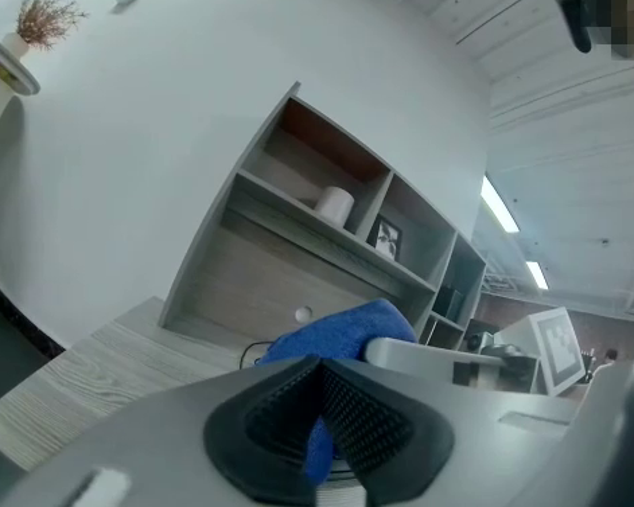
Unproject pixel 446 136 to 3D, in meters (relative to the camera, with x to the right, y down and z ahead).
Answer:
(0.617, -0.569, 0.802)

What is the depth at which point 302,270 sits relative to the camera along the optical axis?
1.819ft

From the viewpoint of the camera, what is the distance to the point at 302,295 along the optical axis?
558mm

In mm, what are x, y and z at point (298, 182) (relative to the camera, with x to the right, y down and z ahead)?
(-52, -196, 538)

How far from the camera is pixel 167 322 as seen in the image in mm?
340

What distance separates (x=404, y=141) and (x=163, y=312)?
0.926 metres

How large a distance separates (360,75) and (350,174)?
0.473 metres

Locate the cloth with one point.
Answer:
[329,331]

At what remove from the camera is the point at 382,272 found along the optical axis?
24.41 inches

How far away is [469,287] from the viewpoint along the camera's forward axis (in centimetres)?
68.6

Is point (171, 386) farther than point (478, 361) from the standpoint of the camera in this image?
Yes

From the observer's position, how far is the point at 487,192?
67.07 inches

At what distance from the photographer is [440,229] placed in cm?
62.0

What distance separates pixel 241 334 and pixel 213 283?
0.152 meters

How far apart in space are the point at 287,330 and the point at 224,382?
0.501m

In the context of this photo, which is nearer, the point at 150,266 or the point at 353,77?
the point at 150,266

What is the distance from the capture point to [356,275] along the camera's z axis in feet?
1.946

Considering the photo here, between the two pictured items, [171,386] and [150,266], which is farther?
[150,266]
